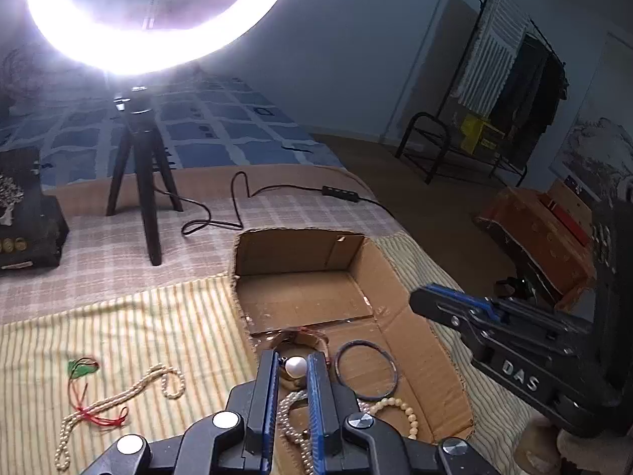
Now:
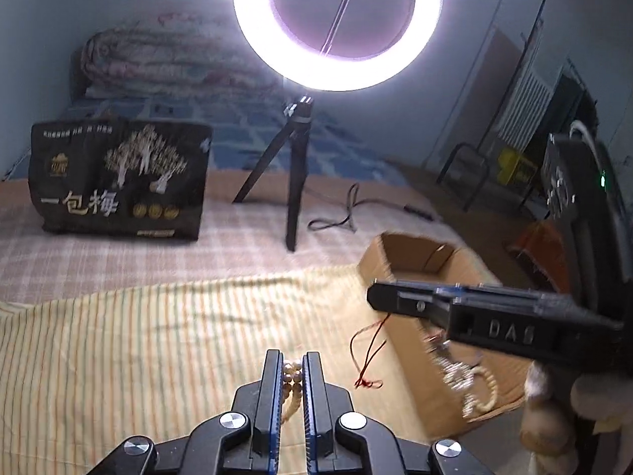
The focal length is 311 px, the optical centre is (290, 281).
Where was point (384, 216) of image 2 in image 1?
[285, 205]
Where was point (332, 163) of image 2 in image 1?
[243, 150]
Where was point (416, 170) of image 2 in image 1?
[372, 145]
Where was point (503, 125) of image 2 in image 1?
[463, 91]
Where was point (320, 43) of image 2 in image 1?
[137, 21]
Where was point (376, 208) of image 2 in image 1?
[278, 195]
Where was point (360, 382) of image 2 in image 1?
hidden
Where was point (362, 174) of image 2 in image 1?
[280, 156]
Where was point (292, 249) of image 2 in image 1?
[155, 262]
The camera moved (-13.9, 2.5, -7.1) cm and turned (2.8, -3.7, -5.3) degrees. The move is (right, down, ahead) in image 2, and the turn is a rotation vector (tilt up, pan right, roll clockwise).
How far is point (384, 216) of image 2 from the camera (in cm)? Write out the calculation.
Same point in image 1: (285, 205)
Lens distortion: small
Without the rotation = (285, 205) rotated by (-2.8, 3.7, 5.3) degrees = (311, 222)
Parallax in x = 311 − 384 = -73 px
Pixels from centre = 311 − 290 = 21 px
Depth = (focal length × move right − pixels from centre × move ahead) ÷ parallax = (311 × (-13.9) − 21 × (-7.1)) ÷ (-73) = (-4322.9 − (-149.1)) ÷ (-73) = -4173.8 ÷ (-73) = 57.2 cm
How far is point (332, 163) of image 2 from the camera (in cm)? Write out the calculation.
Same point in image 1: (243, 150)
Lens distortion: too large to triangulate
Estimated depth ≈ 73.0 cm
